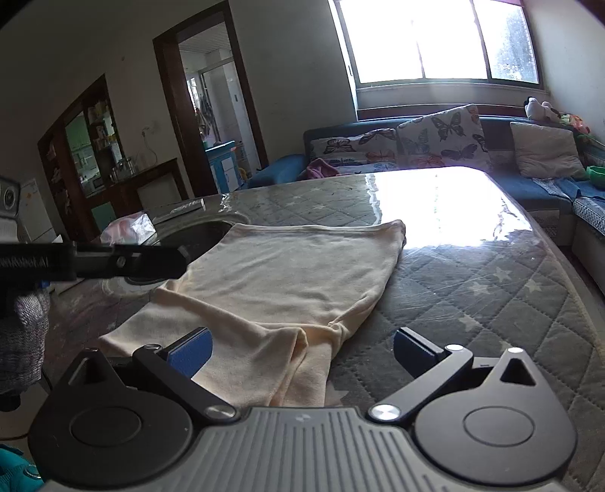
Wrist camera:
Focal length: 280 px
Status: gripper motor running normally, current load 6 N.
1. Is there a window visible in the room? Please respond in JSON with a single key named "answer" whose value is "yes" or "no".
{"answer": "yes"}
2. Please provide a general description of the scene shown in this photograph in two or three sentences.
The photograph shows an indoor living space, with the dark jaws of a gripper in the foreground and a table covered by a grey quilted pattern. A piece of cream fabric lies partly folded on the table. Behind it are a blue sofa with cushions, a bright window and an open doorway.
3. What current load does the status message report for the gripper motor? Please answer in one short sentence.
The reported current load is 6 N.
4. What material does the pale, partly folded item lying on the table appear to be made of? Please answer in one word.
Fabric
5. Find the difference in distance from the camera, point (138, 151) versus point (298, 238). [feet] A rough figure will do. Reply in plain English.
Relative to the camera, point (138, 151) is deeper than point (298, 238) by 7 ft.
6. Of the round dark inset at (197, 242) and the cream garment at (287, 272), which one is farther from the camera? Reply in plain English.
Comparing how far the cream garment at (287, 272) and the round dark inset at (197, 242) are from the camera, the farther is the round dark inset.
